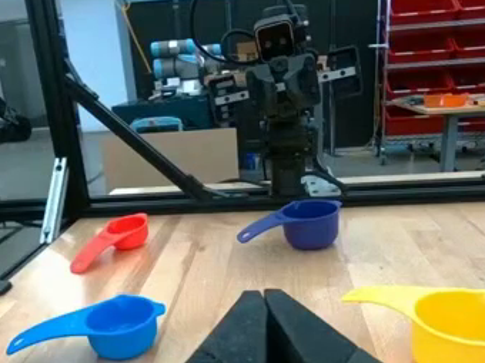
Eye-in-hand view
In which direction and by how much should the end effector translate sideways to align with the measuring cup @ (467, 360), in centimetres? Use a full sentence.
For the fingers to line up with the measuring cup @ (467, 360), the hand should shift 16.3 centimetres right.
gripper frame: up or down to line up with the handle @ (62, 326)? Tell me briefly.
The gripper should go down.
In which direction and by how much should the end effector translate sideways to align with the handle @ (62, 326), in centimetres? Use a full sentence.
For the fingers to line up with the handle @ (62, 326), the hand should shift 14.5 centimetres left.
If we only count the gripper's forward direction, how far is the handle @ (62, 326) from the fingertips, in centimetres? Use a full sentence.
Ignoring sideways offset, the handle @ (62, 326) is ahead of the fingertips along the gripper's axis by 25.1 centimetres.
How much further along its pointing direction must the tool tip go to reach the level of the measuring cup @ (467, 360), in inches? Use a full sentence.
The fingertips would draw level with the measuring cup @ (467, 360) after a forward move of 6.6 inches.
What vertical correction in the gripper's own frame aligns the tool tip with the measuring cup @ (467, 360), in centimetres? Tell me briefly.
Move the gripper 14.1 centimetres down.
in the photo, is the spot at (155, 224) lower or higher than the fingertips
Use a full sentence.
The spot at (155, 224) is higher in the photo.
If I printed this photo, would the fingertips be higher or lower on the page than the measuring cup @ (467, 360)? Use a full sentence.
In the photo, the fingertips appear higher than the measuring cup @ (467, 360).
